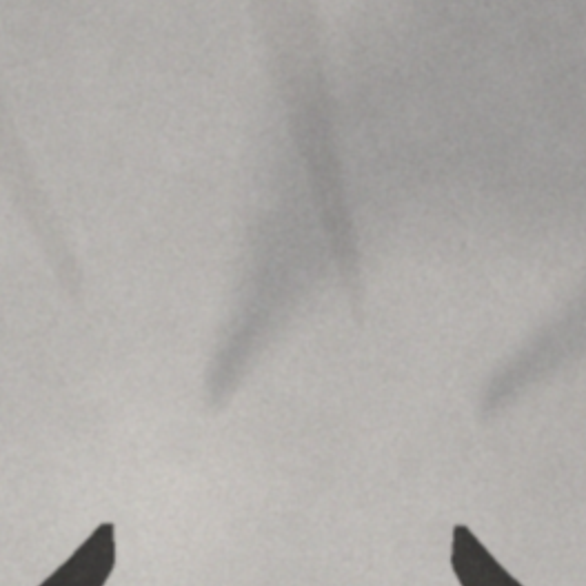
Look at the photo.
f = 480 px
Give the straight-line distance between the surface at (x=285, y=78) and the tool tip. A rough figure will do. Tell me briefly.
From the end effector fingertips to the surface at (x=285, y=78) it is 13 centimetres.

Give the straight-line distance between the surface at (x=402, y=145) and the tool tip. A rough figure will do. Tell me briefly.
From the end effector fingertips to the surface at (x=402, y=145) it is 12 centimetres.

